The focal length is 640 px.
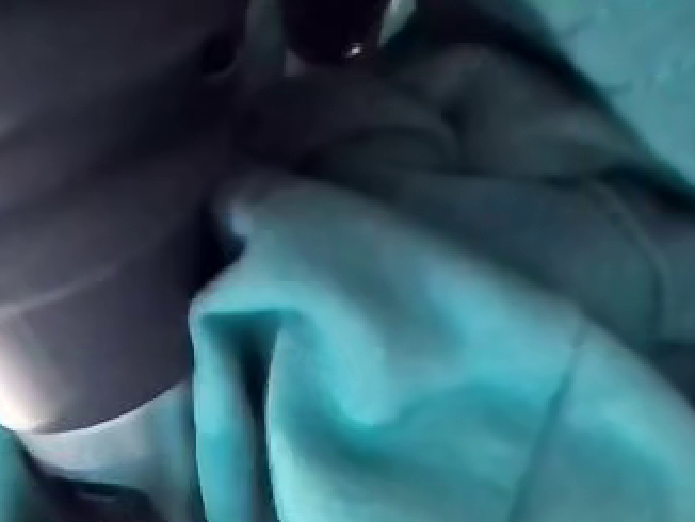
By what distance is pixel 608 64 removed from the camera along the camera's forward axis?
0.066 metres

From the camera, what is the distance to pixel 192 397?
0.060 metres

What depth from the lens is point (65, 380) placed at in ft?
0.182

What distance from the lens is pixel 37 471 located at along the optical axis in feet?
0.196

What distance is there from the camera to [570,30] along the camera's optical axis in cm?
6.5

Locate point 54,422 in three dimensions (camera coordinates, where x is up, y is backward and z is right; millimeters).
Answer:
(-16, -58, -28)

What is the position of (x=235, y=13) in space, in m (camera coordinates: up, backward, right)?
(0.022, -0.059, -0.010)

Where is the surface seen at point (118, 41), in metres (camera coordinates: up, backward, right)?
(0.017, -0.049, -0.017)

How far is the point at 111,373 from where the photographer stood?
0.057m

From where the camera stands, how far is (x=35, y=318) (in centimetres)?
5.1

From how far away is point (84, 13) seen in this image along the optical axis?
0.047 m

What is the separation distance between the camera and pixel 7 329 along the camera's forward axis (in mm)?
51
